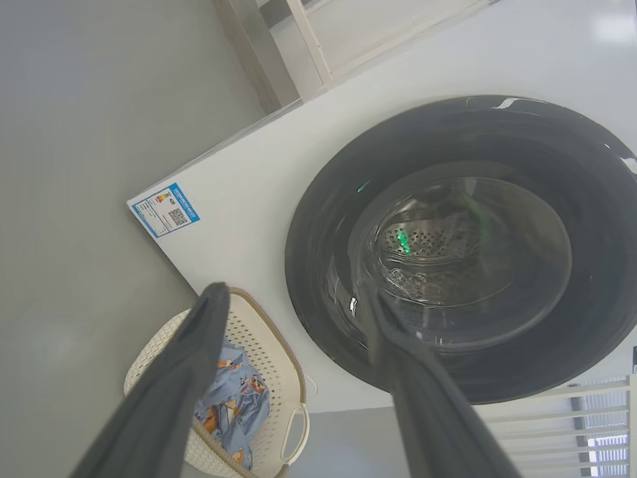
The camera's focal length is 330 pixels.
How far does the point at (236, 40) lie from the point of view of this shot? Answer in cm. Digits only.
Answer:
103
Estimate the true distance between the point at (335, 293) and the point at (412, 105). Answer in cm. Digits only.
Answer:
28
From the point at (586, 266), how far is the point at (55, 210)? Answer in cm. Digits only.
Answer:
73
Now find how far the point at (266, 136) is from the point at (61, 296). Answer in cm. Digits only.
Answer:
34
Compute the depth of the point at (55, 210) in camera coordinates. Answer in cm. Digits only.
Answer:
45
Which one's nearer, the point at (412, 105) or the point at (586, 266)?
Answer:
point at (412, 105)
